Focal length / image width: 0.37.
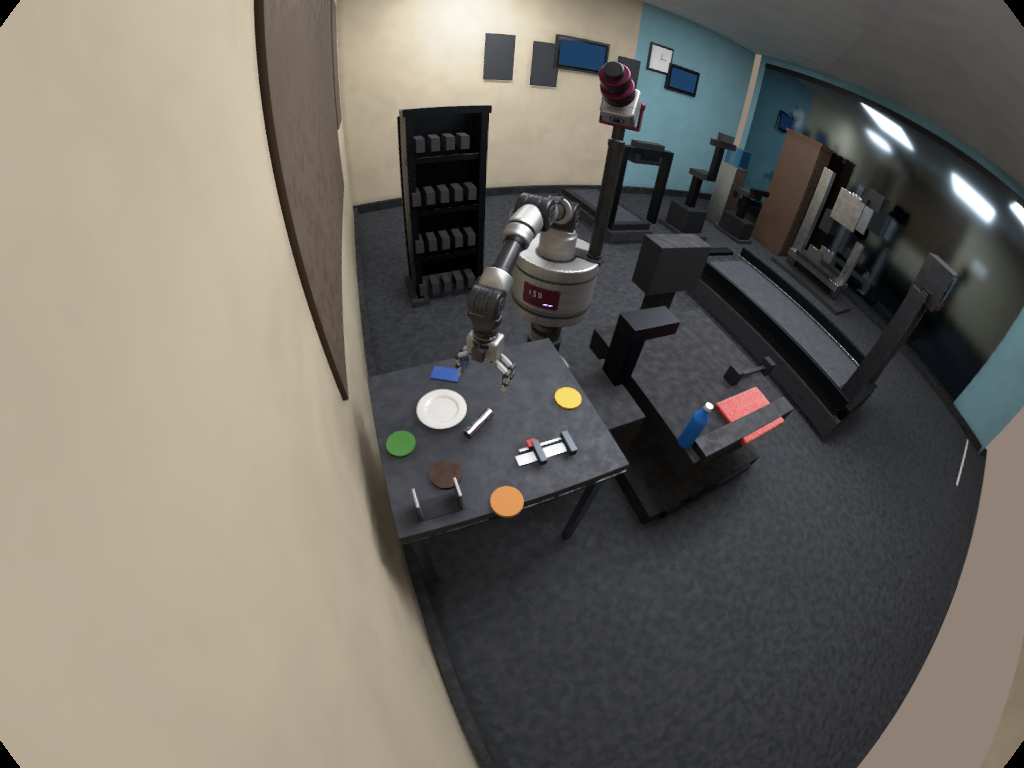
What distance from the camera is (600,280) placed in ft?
10.695

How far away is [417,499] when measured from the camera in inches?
35.22

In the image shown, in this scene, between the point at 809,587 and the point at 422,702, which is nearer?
the point at 422,702

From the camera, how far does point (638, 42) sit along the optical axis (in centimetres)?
339.4

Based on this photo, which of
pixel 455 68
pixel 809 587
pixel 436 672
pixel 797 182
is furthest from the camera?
pixel 797 182

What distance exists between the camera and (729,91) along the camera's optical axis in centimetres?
420.3

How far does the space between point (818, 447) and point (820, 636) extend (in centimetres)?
139.7

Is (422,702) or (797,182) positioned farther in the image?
(797,182)

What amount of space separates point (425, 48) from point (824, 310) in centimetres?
565.8

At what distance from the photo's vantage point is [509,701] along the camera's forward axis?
1154 mm

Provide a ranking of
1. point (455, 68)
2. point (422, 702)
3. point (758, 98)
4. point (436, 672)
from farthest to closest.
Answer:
1. point (758, 98)
2. point (455, 68)
3. point (436, 672)
4. point (422, 702)

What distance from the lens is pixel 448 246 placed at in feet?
8.325

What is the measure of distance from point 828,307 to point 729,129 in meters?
3.731

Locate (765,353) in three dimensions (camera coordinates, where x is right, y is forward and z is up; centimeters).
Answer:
(203.7, 254.2, 24.5)

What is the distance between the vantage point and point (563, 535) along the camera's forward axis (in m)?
1.664

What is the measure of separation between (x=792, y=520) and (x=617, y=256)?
9.604 ft

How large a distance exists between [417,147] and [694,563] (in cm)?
280.5

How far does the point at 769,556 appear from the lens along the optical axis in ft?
5.225

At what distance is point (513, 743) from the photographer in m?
1.021

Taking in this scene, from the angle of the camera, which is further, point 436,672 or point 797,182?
point 797,182

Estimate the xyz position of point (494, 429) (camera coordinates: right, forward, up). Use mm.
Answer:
(-54, 1147, -140)

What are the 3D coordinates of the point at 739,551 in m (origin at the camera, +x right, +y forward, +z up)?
(1.223, 1.626, -0.900)

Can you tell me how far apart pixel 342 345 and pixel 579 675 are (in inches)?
63.74
